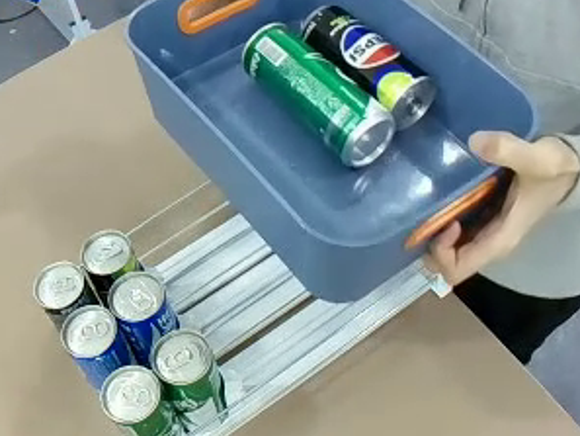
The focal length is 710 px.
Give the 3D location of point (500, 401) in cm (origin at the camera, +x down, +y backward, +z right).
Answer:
(18.5, -68.7, 22.0)

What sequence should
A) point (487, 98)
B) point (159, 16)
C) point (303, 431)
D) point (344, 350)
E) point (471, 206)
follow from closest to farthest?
1. point (471, 206)
2. point (487, 98)
3. point (159, 16)
4. point (303, 431)
5. point (344, 350)

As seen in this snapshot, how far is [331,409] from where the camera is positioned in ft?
2.270

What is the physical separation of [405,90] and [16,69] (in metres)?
2.095

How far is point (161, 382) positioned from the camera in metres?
0.587

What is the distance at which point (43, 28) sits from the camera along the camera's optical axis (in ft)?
7.946

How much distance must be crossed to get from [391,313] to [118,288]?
0.971 feet

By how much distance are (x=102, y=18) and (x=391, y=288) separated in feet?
6.595

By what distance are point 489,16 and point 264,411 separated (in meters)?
0.439

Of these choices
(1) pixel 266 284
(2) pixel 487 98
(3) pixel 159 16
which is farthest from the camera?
(1) pixel 266 284

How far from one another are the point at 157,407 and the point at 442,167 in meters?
0.303

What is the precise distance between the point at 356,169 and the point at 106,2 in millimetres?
2212

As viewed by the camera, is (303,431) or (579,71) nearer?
(579,71)

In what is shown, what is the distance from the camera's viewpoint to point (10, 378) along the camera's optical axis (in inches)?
28.54

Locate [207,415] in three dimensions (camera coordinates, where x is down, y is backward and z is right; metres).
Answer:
(0.189, -0.653, -0.078)

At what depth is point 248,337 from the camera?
738 mm

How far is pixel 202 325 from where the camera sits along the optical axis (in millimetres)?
748

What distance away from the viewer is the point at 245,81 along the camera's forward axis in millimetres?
599

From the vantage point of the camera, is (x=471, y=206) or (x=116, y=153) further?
(x=116, y=153)

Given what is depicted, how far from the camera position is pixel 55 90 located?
3.222 ft

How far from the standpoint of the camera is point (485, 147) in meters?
0.463

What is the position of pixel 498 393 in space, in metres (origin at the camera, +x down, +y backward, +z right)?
(0.178, -0.693, 0.219)

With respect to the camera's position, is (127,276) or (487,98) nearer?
(487,98)
